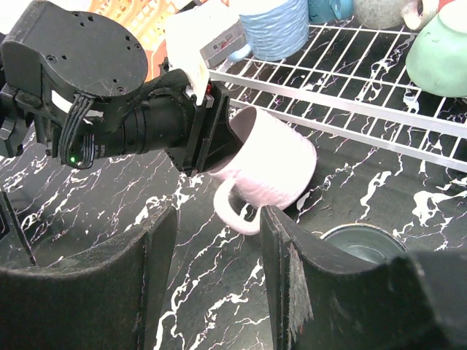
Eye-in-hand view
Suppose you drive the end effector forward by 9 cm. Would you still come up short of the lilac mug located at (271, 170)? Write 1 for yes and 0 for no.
1
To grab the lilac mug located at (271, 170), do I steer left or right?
right
